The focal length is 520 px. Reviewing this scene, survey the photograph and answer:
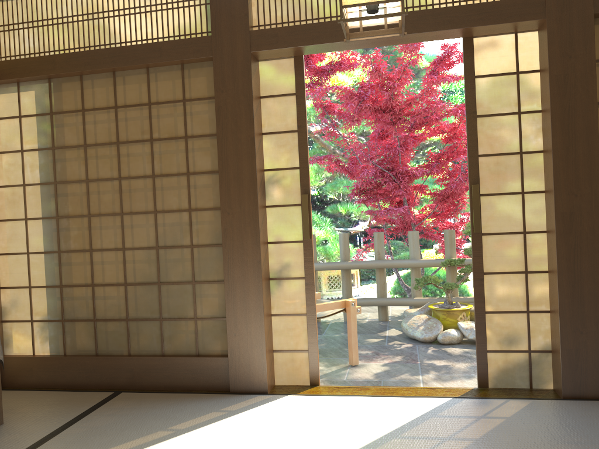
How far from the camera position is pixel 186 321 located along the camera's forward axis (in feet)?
11.8

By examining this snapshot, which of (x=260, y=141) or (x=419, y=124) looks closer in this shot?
(x=260, y=141)

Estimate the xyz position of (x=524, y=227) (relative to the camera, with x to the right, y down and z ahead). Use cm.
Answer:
(141, 2, 325)

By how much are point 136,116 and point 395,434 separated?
2.63 meters

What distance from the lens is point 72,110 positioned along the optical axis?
370cm

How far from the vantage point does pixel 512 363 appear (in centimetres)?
329

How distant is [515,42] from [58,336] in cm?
370

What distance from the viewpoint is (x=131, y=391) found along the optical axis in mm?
3556

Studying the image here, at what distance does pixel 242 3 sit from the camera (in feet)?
11.0

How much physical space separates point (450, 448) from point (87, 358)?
254cm

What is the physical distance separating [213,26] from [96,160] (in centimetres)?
125

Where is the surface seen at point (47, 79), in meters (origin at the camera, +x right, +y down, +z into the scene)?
(-1.81, -1.05, 3.74)

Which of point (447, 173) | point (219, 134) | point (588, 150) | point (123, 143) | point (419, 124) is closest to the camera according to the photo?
point (588, 150)

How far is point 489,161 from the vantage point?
3.29m

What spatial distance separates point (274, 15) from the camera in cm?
341

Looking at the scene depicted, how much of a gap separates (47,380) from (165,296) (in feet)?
3.58

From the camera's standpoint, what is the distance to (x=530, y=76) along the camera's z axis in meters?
3.23

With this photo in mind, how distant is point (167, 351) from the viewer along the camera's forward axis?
142 inches

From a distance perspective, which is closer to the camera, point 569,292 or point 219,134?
point 569,292

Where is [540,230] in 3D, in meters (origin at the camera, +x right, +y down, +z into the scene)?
(1.51, 0.03, 3.24)

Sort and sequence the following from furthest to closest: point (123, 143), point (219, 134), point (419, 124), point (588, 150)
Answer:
point (419, 124) > point (123, 143) > point (219, 134) > point (588, 150)

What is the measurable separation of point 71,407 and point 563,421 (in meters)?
2.89

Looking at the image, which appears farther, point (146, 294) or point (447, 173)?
point (447, 173)
